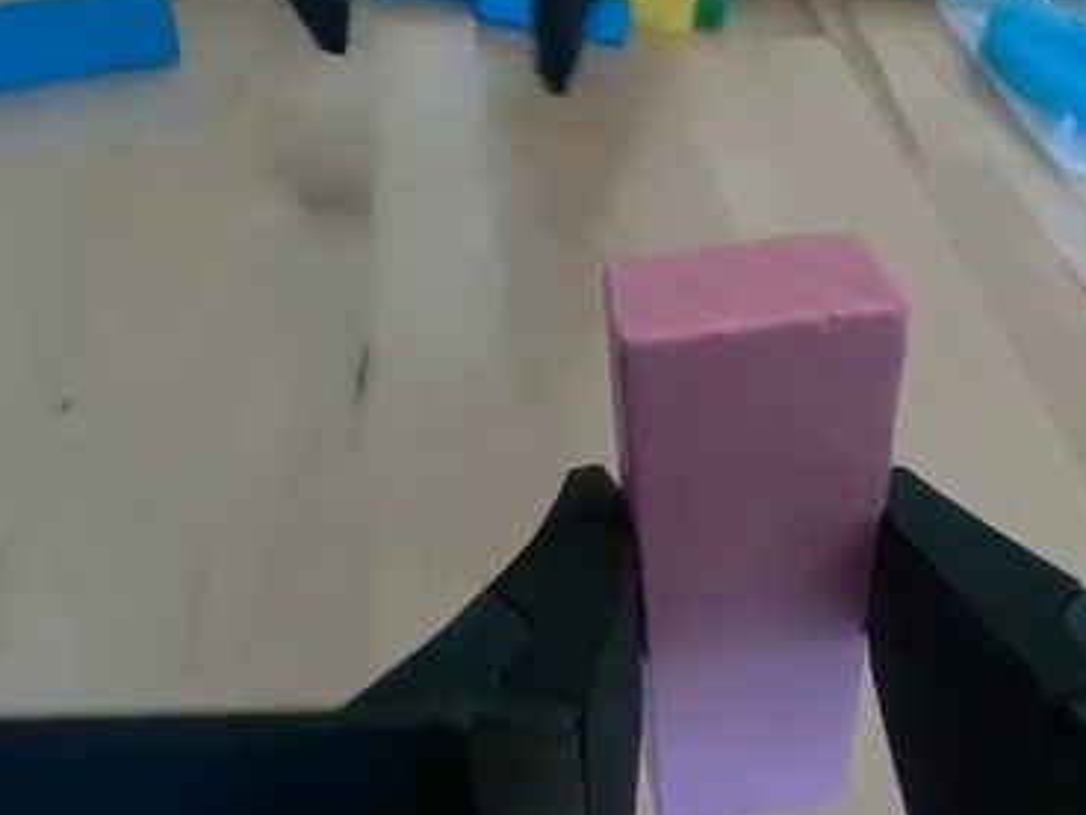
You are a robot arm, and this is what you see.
Prompt: If I put my fingers on the left side of the pink block at (759, 326), from the camera's view, are they between the pink block at (759, 326) and the blue bar block at (33, 42)?
Response: yes

Prompt: If this shot were displayed unmirrored, unlike a selfie preview, is the pink block at (759, 326) on the right or left of the blue bar block at (33, 42)?
Response: right

Prompt: If the blue bar block at (33, 42) were put where the pink block at (759, 326) is and the pink block at (759, 326) where the blue bar block at (33, 42) is, would the pink block at (759, 326) be moving toward the camera?
Response: no

